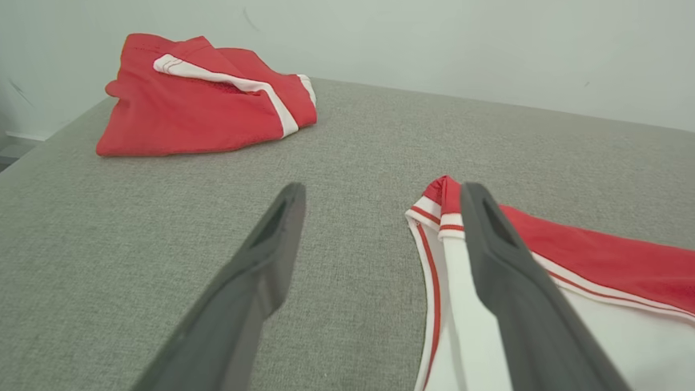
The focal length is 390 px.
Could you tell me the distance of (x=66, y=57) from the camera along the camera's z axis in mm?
685

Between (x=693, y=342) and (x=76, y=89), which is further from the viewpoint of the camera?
(x=76, y=89)

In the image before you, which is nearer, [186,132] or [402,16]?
[186,132]

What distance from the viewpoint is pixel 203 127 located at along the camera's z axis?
319mm

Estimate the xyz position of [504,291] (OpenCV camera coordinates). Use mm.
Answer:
(31, 19, 76)

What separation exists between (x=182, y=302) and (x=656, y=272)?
0.925ft

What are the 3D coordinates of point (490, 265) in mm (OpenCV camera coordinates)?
(29, 14, 79)

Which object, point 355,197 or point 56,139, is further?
point 56,139

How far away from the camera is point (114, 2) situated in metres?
0.62

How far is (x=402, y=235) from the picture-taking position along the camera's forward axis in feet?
0.85

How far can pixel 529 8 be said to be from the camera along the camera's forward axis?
547mm

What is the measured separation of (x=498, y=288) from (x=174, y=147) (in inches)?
11.40

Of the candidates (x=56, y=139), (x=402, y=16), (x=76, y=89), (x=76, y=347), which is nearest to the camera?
(x=76, y=347)

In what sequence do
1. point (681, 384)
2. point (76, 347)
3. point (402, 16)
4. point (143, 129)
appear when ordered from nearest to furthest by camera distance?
1. point (681, 384)
2. point (76, 347)
3. point (143, 129)
4. point (402, 16)

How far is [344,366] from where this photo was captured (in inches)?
7.98

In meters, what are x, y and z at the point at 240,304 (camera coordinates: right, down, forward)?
(-0.019, 0.020, 0.076)

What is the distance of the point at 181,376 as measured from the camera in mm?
63

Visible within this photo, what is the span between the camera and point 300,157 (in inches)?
12.52

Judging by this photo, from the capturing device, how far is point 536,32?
566 mm

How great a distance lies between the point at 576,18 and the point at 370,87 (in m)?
0.36

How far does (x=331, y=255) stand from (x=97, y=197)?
0.17 metres

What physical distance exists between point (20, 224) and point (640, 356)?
1.203ft

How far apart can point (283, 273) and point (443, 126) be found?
31.7cm
